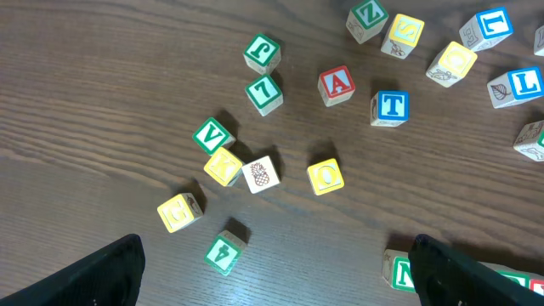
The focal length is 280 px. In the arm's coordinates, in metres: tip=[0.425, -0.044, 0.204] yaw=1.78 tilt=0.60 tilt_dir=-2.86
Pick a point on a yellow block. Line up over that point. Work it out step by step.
Yellow block: at (406, 25)
Where the gripper would land: (282, 211)
Offset right in the picture ≈ 0.130 m
Offset up in the picture ≈ 0.194 m
Picture right, in the arm's axes = (cos(yaw), sin(yaw)) = (cos(1.78), sin(1.78)) = (-0.208, 0.978)
Picture up, in the arm's axes = (-sin(yaw), cos(yaw)) = (-0.978, -0.208)
Move = offset right × picture right + offset up × picture up = 0.130 × (-0.208, 0.978) + 0.194 × (-0.978, -0.208) = (-0.217, 0.087) m
Goal = tip + move = (0.425, -0.044) + (-0.217, 0.087) = (0.208, 0.043) m
Distance to move = √((-0.217)² + 0.087²) = 0.234 m
Already lined up (within 0.02 m)? 0.234 ≥ 0.02, so no
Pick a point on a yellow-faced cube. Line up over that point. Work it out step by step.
Yellow-faced cube: at (324, 172)
Where the gripper would land: (282, 211)
Offset right in the picture ≈ 0.041 m
Offset up in the picture ≈ 0.040 m
Picture right, in the arm's axes = (cos(yaw), sin(yaw)) = (cos(1.78), sin(1.78)) = (-0.208, 0.978)
Picture up, in the arm's axes = (-sin(yaw), cos(yaw)) = (-0.978, -0.208)
Move = offset right × picture right + offset up × picture up = 0.041 × (-0.208, 0.978) + 0.040 × (-0.978, -0.208) = (-0.048, 0.032) m
Goal = tip + move = (0.425, -0.044) + (-0.048, 0.032) = (0.377, -0.012) m
Distance to move = √((-0.048)² + 0.032²) = 0.058 m
Already lined up (within 0.02 m)? 0.058 ≥ 0.02, so no
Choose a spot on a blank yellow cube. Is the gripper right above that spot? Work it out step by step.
Blank yellow cube: at (180, 212)
Where the gripper would land: (282, 211)
Offset right in the picture ≈ -0.103 m
Offset up in the picture ≈ 0.000 m
Picture right, in the arm's axes = (cos(yaw), sin(yaw)) = (cos(1.78), sin(1.78)) = (-0.208, 0.978)
Picture up, in the arm's axes = (-sin(yaw), cos(yaw)) = (-0.978, -0.208)
Move = offset right × picture right + offset up × picture up = -0.103 × (-0.208, 0.978) + 0.000 × (-0.978, -0.208) = (0.021, -0.101) m
Goal = tip + move = (0.425, -0.044) + (0.021, -0.101) = (0.446, -0.145) m
Distance to move = √(0.021² + (-0.101)²) = 0.103 m
Lined up (within 0.02 m)? 0.103 ≥ 0.02, so no
